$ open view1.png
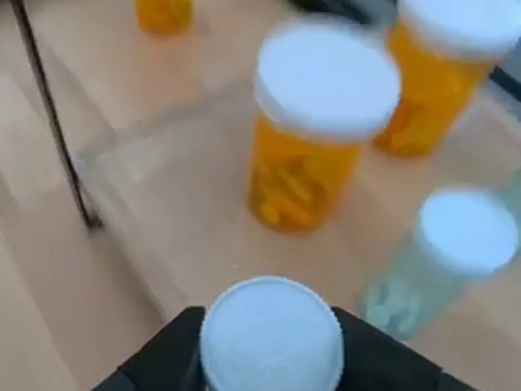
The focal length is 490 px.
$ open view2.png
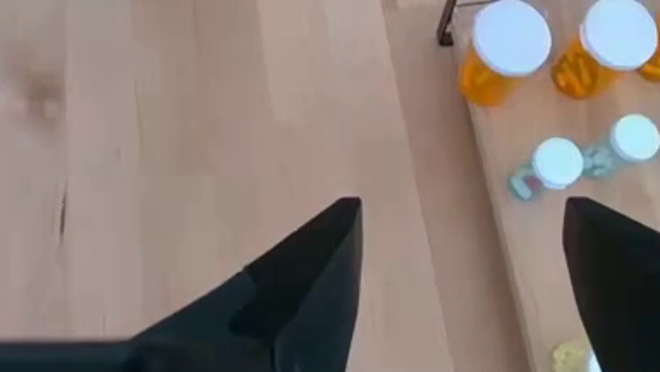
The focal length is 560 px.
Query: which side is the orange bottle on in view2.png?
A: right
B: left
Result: A
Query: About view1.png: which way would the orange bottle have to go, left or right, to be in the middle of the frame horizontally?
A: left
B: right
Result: A
